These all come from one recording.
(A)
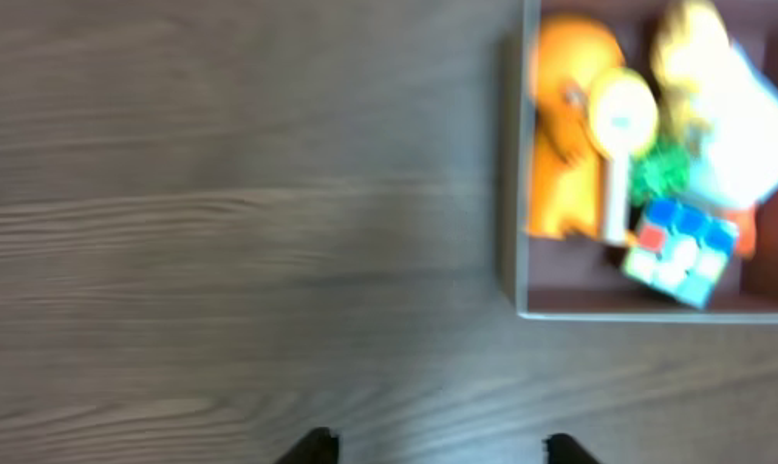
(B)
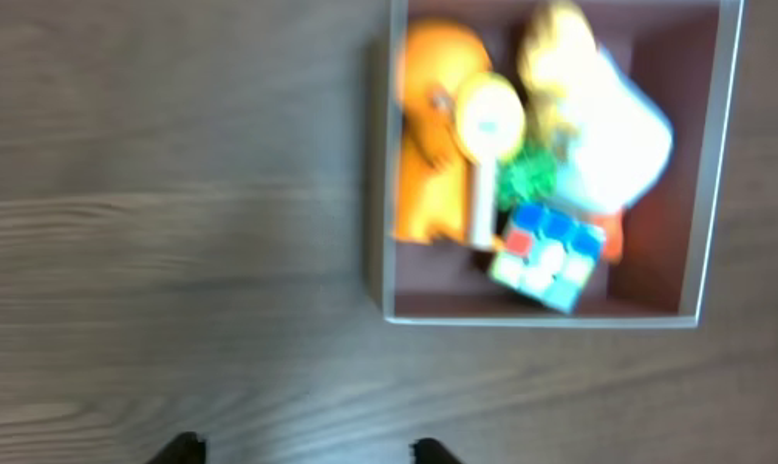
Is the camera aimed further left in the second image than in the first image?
No.

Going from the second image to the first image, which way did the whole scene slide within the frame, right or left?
Right.

